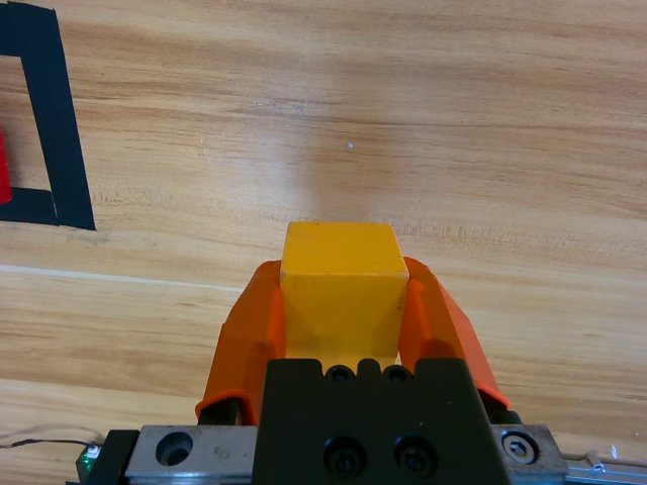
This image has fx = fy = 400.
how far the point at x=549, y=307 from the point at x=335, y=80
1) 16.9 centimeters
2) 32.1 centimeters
1
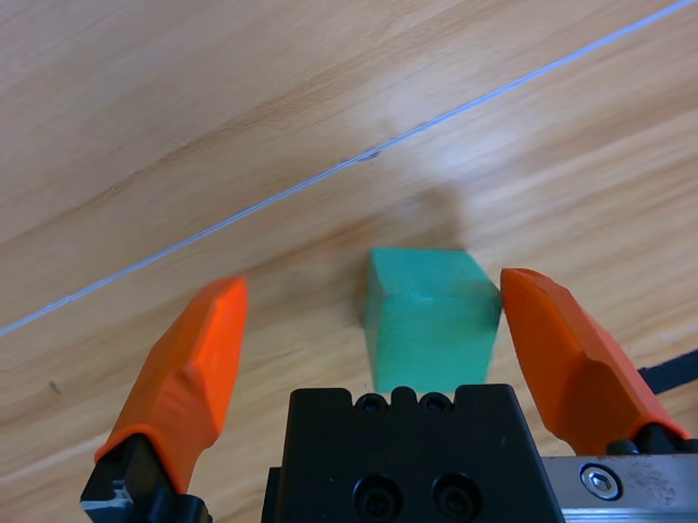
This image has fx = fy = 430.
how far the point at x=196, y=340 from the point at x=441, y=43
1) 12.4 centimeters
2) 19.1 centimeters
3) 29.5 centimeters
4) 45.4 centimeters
1
